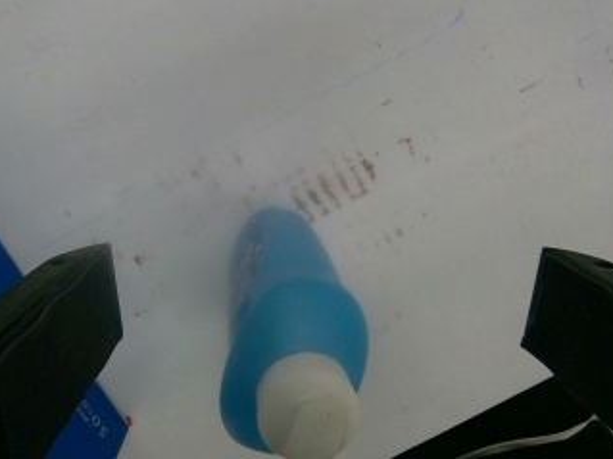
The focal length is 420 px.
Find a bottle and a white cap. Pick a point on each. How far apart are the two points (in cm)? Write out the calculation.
Bottle: at (300, 335), depth ≈ 14.4 cm
White cap: at (308, 408), depth ≈ 11.9 cm
Gap across the image ≈ 1.5 cm
Depth gap = 14.4 - 11.9 = 2.5 cm
Total distance = √(gap across the image² + depth gap²) = √(1.5² + 2.5²) = 2.9 cm
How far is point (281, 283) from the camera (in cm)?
15.8
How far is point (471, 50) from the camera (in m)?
0.292
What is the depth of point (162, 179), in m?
0.293
